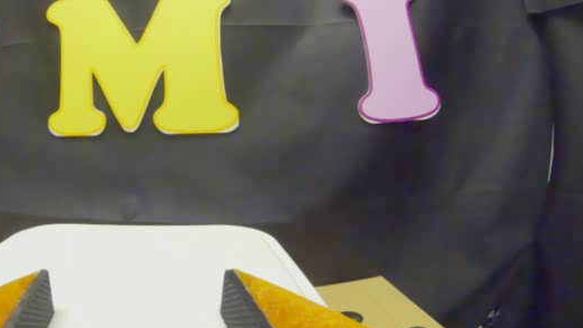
Can you tell if the spot at x=388, y=170 is more than 49 in away from the camera?
A. No
B. Yes
-> A. No
The spot at x=320, y=51 closer than 50 in to the lens?
A. Yes
B. No
-> A. Yes
Tell me the distance from the viewpoint to the spot at x=395, y=280.
A. 29 in
B. 14 in
C. 6 in
D. 3 in
-> A. 29 in
How much distance separates the camera from the spot at x=407, y=262?
A. 15 in
B. 29 in
-> B. 29 in
what depth is the spot at x=333, y=266 at
A. 4 in
B. 15 in
C. 8 in
D. 28 in
-> D. 28 in
what is distance between the spot at x=320, y=51 and the spot at x=333, y=266
A. 12 in
B. 7 in
C. 18 in
-> C. 18 in
In the actual world, the spot at x=388, y=170 is how far from the spot at x=407, y=262?
A. 24 in
B. 15 in
C. 10 in
-> C. 10 in
